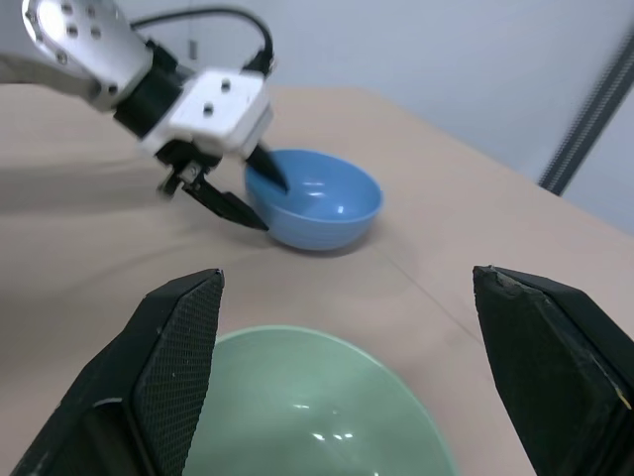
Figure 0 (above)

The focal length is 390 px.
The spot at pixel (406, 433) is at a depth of 8 inches.
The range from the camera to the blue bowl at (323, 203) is 16 inches.
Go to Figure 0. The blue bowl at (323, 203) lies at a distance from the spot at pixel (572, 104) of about 27 inches.
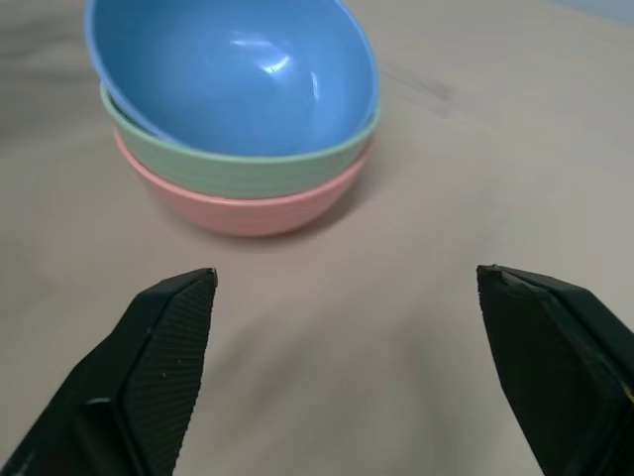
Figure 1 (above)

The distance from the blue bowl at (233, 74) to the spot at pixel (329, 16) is 3 inches.
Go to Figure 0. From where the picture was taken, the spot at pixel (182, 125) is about 9 inches away.
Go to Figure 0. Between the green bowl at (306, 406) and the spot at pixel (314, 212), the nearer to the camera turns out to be the green bowl at (306, 406).
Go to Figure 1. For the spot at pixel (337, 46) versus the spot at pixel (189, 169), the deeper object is the spot at pixel (337, 46).
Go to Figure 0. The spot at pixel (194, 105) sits 10 inches from the camera.
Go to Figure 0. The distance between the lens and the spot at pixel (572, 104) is 31 inches.
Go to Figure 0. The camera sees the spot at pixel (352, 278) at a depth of 13 inches.
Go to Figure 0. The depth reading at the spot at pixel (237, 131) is 9 inches.
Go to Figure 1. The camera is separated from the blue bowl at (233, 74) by 10 inches.
